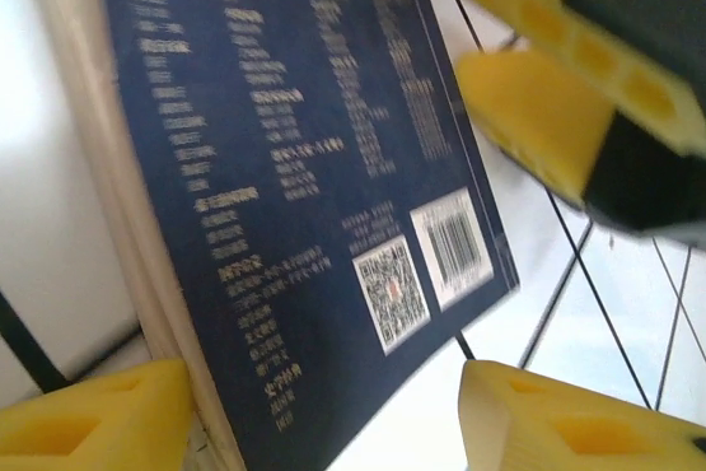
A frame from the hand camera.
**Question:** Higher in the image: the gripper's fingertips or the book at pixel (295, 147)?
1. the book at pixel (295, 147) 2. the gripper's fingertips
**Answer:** 1.

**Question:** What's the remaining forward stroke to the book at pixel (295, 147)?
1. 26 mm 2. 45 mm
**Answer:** 2.

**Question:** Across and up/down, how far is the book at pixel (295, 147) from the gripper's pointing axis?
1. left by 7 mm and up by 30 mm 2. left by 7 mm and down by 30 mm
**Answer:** 1.

